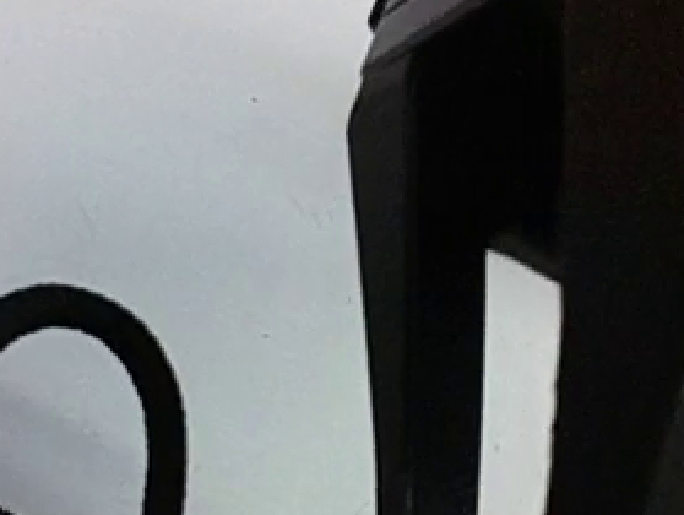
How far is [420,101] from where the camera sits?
85 mm

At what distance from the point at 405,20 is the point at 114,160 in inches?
10.19

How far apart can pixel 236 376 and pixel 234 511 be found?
5.2 centimetres

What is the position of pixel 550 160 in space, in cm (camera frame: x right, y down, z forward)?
(2.3, -1.1, 9.0)

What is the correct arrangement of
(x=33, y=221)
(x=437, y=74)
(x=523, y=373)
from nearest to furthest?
(x=437, y=74) → (x=33, y=221) → (x=523, y=373)

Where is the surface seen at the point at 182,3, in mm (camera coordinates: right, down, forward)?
(-88, -146, 458)

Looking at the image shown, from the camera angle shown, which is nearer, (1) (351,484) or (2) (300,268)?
(1) (351,484)

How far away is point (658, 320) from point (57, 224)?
275 millimetres

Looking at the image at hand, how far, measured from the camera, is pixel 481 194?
0.09m

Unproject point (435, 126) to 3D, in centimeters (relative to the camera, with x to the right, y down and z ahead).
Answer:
(1.0, -1.4, 8.5)

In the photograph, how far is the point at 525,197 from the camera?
0.294 ft

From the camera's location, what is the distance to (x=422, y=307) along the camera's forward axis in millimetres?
84

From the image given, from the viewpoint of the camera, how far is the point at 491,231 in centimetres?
8.8

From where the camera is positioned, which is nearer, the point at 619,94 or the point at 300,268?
the point at 619,94

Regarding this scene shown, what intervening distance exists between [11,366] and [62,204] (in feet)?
0.27

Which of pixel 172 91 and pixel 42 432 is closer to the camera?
pixel 42 432

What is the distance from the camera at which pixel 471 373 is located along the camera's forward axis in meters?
0.09

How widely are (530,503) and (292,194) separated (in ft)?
0.53

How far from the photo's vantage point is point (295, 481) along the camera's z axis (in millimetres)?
248

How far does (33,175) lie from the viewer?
0.31 meters

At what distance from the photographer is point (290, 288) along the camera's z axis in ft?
1.02

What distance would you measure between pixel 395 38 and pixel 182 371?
19.1 centimetres

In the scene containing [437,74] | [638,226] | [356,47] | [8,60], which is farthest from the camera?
[356,47]
